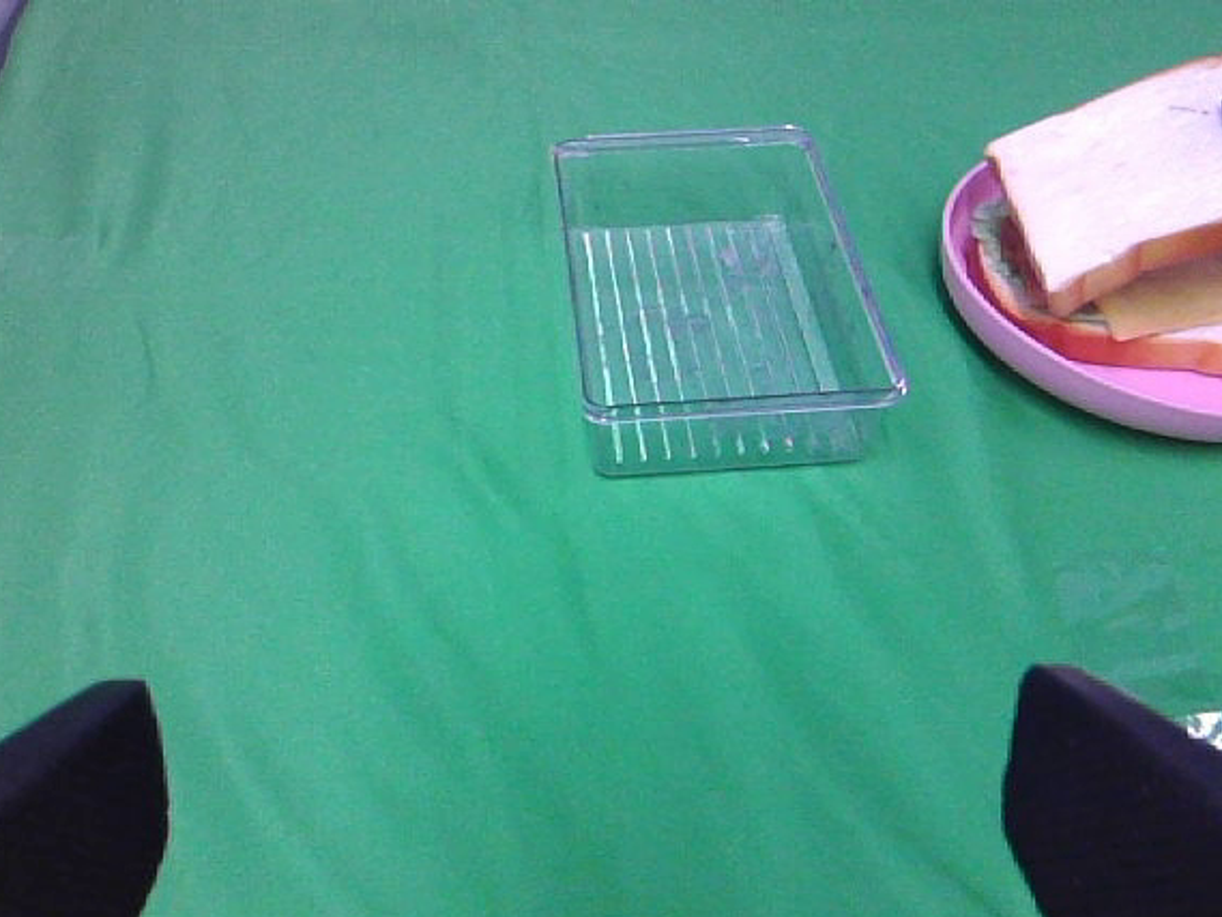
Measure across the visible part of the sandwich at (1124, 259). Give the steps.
Actual size: about 13.1 cm
Endpoints: (1124, 86), (1124, 364)
Apparent size = 364 - 86 = 278 px
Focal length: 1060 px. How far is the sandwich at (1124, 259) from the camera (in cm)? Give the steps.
Depth = focal length * actual size / apparent size = 1060 * 13.1 / 278 = 49.9 cm
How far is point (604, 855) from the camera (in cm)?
35.7
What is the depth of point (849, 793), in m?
0.372
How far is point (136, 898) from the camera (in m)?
0.114
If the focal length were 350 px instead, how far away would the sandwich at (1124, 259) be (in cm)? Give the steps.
Depth = focal length * actual size / apparent size = 350 * 13.1 / 278 = 16.5 cm
